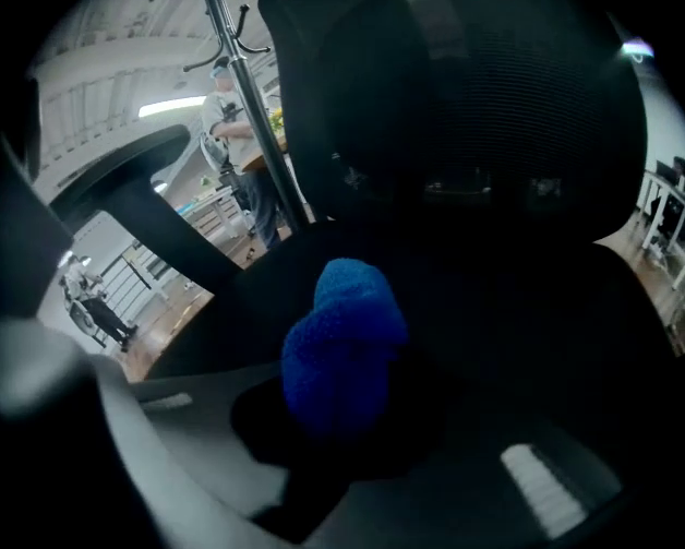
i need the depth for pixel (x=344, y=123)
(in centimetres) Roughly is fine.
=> Approximately 14cm.
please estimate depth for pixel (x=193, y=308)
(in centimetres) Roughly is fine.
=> Around 119cm.
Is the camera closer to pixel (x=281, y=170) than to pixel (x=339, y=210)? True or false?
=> False
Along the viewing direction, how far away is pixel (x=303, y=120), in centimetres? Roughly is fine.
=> Its depth is about 16cm.
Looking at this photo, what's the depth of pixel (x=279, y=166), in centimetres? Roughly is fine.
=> Close to 36cm.
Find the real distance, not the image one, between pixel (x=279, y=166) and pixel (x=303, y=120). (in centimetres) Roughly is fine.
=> I get 25cm.
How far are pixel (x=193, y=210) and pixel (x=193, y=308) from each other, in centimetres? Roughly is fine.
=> Roughly 119cm in a straight line.
